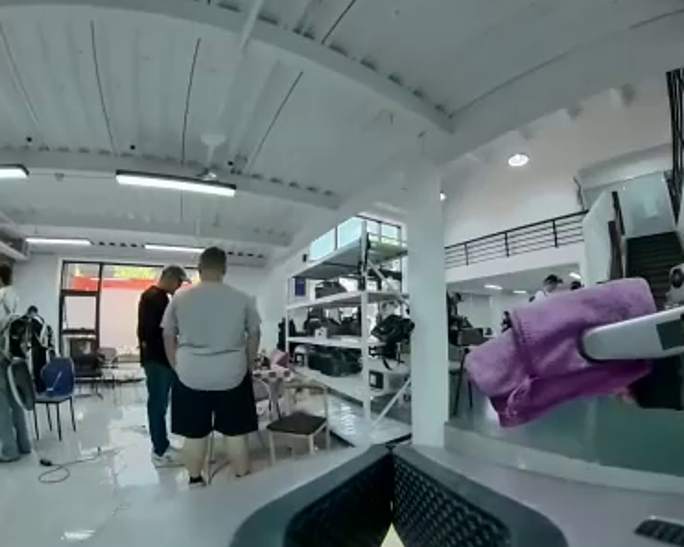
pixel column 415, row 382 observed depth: 7 ft
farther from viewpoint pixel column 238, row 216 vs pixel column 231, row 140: pixel column 238, row 216
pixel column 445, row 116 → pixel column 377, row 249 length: 4 ft
